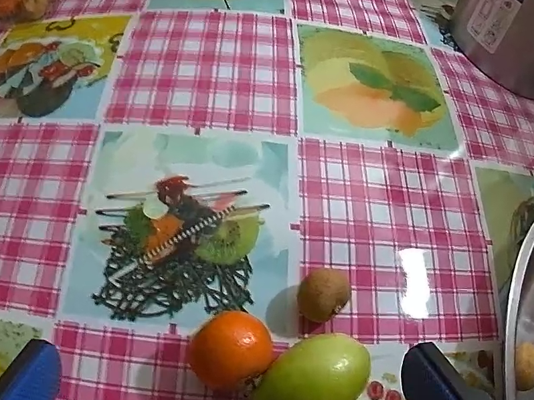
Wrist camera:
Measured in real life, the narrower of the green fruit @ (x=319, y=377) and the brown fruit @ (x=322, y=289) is the brown fruit.
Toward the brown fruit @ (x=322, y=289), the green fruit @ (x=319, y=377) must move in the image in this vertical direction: up.
